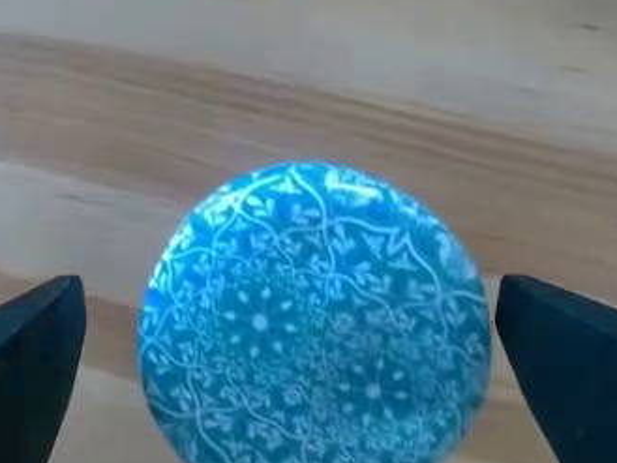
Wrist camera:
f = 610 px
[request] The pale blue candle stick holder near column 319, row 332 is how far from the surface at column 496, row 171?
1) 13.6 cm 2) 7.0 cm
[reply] 2
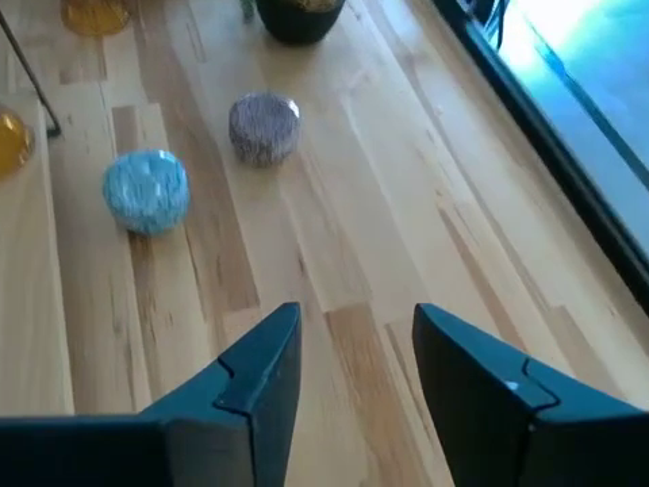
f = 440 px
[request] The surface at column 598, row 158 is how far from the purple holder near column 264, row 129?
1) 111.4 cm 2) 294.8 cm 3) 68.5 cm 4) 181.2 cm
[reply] 4
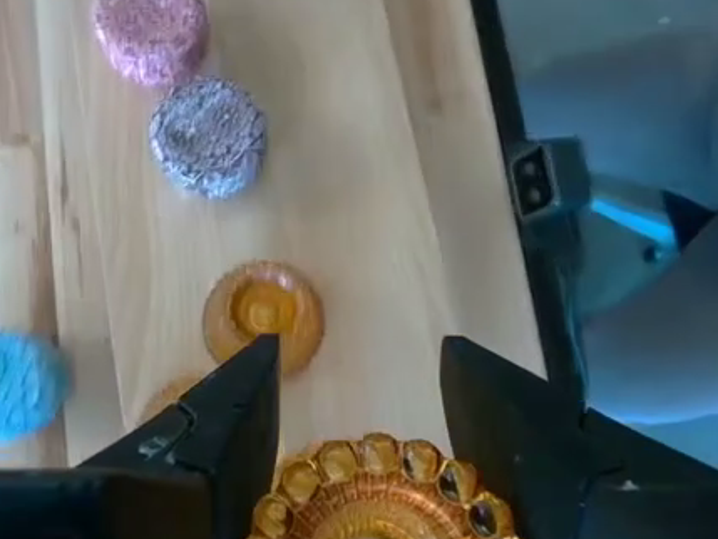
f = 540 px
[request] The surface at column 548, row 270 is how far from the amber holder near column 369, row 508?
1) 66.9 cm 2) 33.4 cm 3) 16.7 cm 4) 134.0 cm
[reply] 2
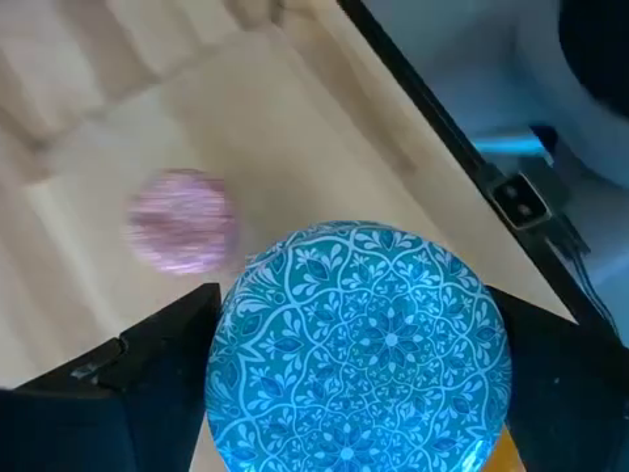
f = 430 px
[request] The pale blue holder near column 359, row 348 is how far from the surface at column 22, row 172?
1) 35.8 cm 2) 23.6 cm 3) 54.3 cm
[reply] 1
